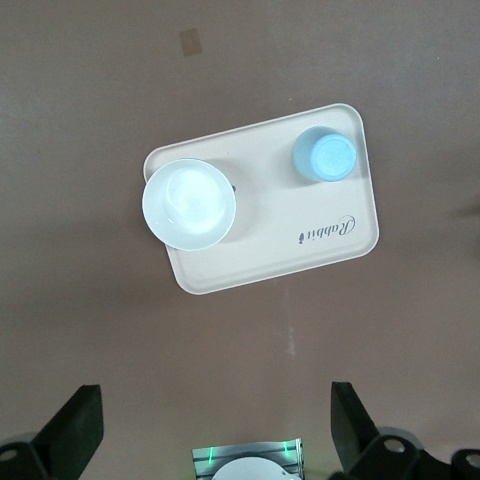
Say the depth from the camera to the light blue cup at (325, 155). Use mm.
448 mm
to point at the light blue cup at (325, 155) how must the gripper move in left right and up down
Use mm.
Right by 105 mm and up by 139 mm
